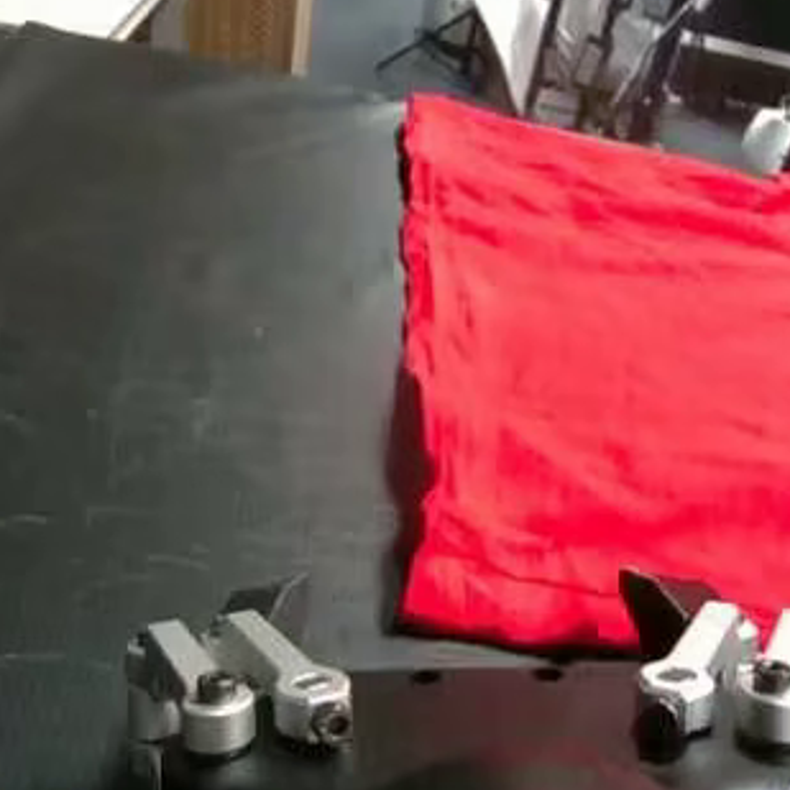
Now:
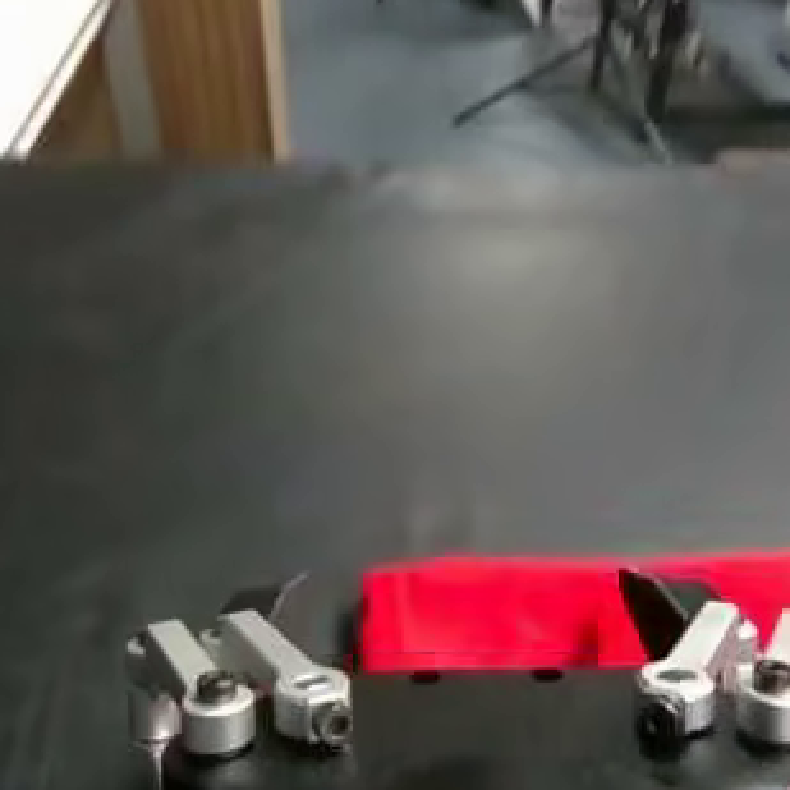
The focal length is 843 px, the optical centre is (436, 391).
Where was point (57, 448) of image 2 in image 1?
[155, 192]
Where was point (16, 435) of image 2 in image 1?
[127, 180]
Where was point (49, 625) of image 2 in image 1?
[153, 267]
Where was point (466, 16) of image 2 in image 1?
[456, 96]
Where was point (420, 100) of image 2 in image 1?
hidden
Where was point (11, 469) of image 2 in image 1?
[124, 195]
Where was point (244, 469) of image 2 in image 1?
[284, 225]
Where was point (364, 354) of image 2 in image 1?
[371, 189]
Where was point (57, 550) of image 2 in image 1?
[157, 236]
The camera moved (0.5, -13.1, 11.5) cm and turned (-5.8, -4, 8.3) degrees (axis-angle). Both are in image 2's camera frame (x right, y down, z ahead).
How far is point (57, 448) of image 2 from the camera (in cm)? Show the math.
Same point in image 1: (155, 192)
Lens distortion: small
Corrected for the turn = (155, 192) rotated by (5.8, 4, -8.3) degrees = (180, 144)
Shift in y = 144 - 448 = -304 px
Pixels from centre = 144 - 391 = -247 px
Depth = (focal length * move down - pixels from centre * move ahead) / shift = (843 * (-13.1) - (-247) * 11.5) / (-304) = (-11043.3 - (-2840.5)) / (-304) = -8202.8 / (-304) = 27.0 cm
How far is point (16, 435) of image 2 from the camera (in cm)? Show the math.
Same point in image 1: (127, 180)
Lens distortion: small
Corrected for the turn = (127, 180) rotated by (5.8, 4, -8.3) degrees = (151, 137)
Shift in y = 137 - 435 = -298 px
Pixels from centre = 137 - 391 = -254 px
Depth = (focal length * move down - pixels from centre * move ahead) / shift = (843 * (-13.1) - (-254) * 11.5) / (-298) = (-11043.3 - (-2921)) / (-298) = -8122.3 / (-298) = 27.3 cm
